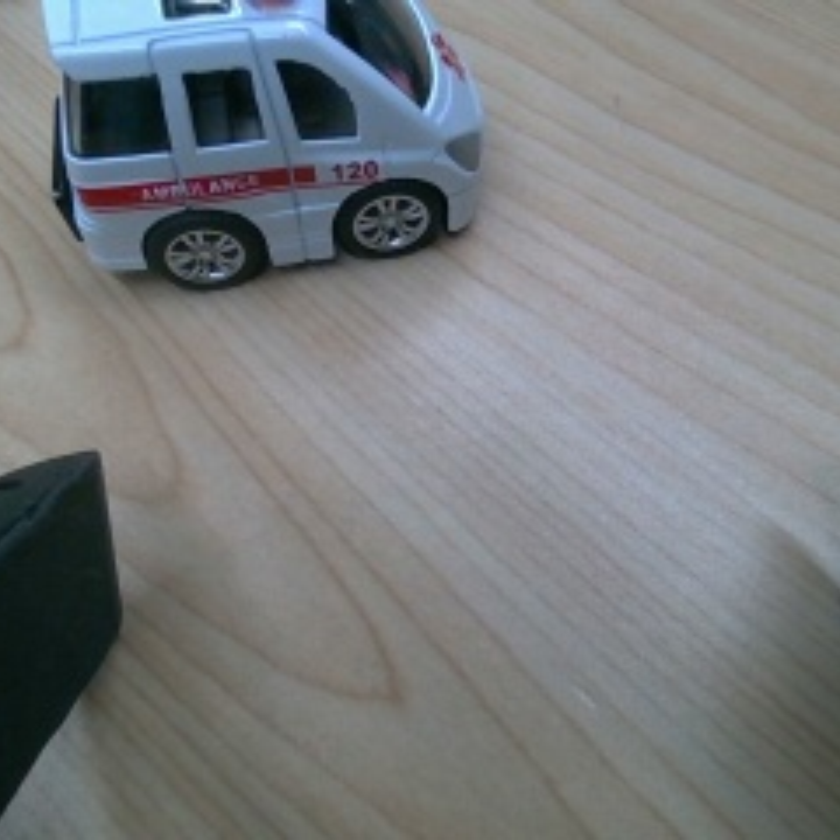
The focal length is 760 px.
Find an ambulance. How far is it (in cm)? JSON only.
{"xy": [257, 131], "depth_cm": 10.3}
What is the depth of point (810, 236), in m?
0.12
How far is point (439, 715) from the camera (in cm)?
9.2
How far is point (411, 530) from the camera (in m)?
0.10
